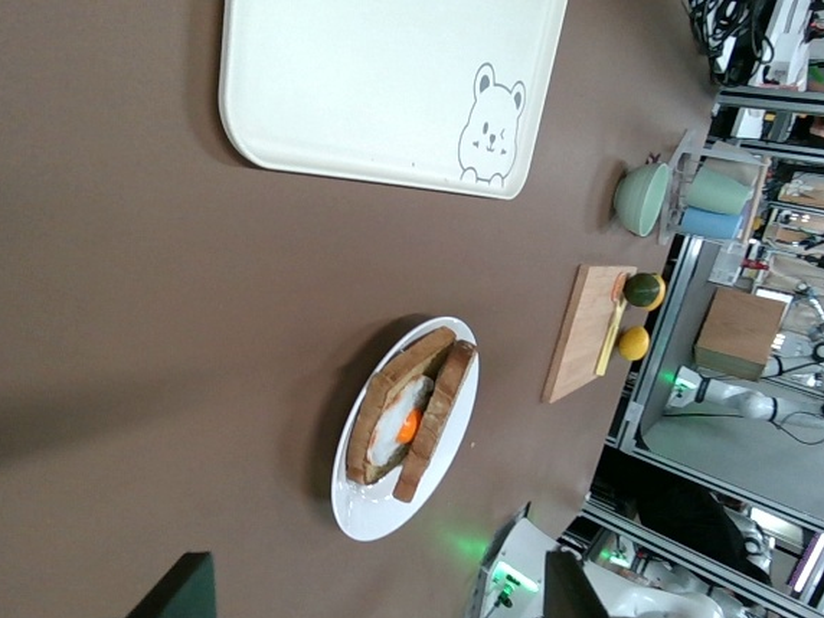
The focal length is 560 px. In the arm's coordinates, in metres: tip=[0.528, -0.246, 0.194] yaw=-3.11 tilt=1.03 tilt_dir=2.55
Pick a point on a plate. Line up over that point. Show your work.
Plate: at (385, 510)
Where the gripper would land: (54, 346)
Error right in the picture ≈ 0.198 m
Error up in the picture ≈ -0.300 m
Picture right, in the arm's axes = (cos(yaw), sin(yaw)) = (cos(-3.11), sin(-3.11)) = (-1.000, -0.032)
Picture up, in the arm's axes = (-sin(yaw), cos(yaw)) = (0.032, -1.000)
Move = error right × picture right + error up × picture up = 0.198 × (-1.000, -0.032) + (-0.300) × (0.032, -1.000) = (-0.208, 0.294) m
Goal = tip + move = (0.528, -0.246) + (-0.208, 0.294) = (0.320, 0.048) m
Length of the move = √((-0.208)² + 0.294²) = 0.360 m
Lined up before moving (within 0.02 m)? 0.360 ≥ 0.02, so no
